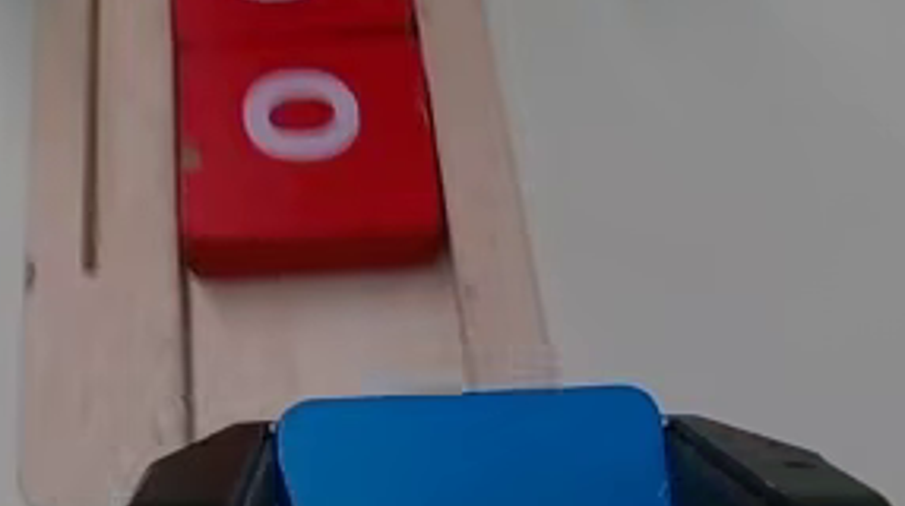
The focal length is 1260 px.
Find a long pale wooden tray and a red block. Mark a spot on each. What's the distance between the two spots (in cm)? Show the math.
Long pale wooden tray: at (147, 358), depth ≈ 15.1 cm
Red block: at (308, 162), depth ≈ 14.9 cm
Gap in the image plane ≈ 3.0 cm
Depth gap = 15.1 - 14.9 = 0.2 cm
Total distance = sqrt(gap in the image plane^2 + depth gap^2) = sqrt(3.0^2 + 0.2^2) = 3.0 cm
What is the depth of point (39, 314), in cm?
15.3
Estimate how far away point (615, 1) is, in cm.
17.8
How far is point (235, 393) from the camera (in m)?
0.144
